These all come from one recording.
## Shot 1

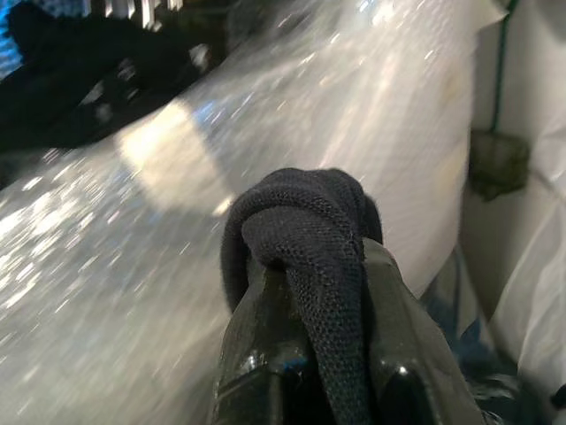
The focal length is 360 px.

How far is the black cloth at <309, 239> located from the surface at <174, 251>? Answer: 11.4 centimetres
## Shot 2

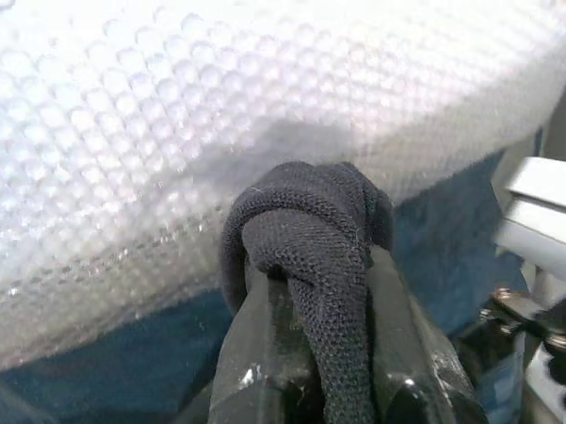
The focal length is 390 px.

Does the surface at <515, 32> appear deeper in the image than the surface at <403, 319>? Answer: Yes
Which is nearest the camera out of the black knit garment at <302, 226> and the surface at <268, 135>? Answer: The black knit garment at <302, 226>
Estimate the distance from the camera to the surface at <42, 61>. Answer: 13.2 centimetres
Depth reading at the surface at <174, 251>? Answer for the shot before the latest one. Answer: 16.3 centimetres
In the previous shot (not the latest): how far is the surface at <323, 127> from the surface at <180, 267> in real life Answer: 10.9 centimetres
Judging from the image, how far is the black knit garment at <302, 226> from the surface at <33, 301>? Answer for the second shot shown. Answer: 18.3 centimetres
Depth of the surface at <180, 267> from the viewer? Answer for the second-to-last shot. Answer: 16.8 centimetres
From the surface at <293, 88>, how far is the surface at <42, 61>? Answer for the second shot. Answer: 9.6 centimetres
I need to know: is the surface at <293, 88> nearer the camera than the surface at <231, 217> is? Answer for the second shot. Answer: No
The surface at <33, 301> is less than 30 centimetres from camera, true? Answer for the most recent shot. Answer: Yes
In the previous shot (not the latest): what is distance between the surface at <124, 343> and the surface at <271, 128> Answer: 12.4 centimetres
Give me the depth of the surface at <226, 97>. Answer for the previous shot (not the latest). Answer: 16.8 centimetres
